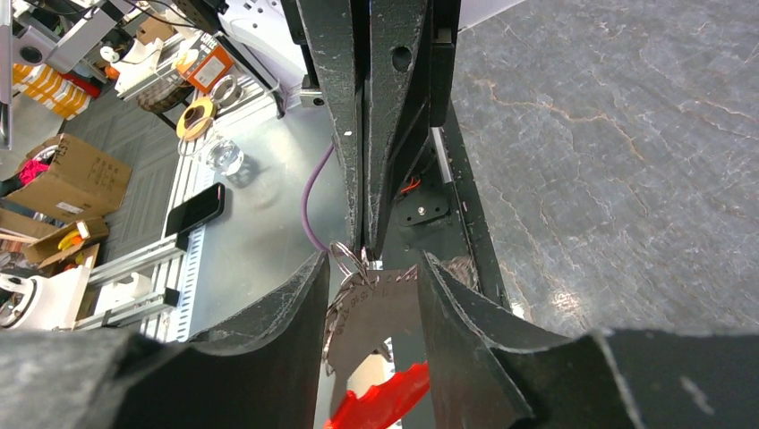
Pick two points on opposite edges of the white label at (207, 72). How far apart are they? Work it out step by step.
Actual size ~ 7.4 cm
Endpoints: (198, 82), (220, 60)
Size in the image = sqrt((220 - 198)**2 + (82 - 60)**2) = 31 px
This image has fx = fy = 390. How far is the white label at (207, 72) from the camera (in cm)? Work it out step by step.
Depth = focal length * actual size / size in the image = 390 * 7.4 / 31 = 93.1 cm
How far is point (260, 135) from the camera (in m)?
0.780
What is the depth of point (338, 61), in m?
0.146
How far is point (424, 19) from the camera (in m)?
0.139
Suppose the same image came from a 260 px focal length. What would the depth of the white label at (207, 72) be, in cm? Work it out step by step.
Depth = focal length * actual size / size in the image = 260 * 7.4 / 31 = 62.1 cm
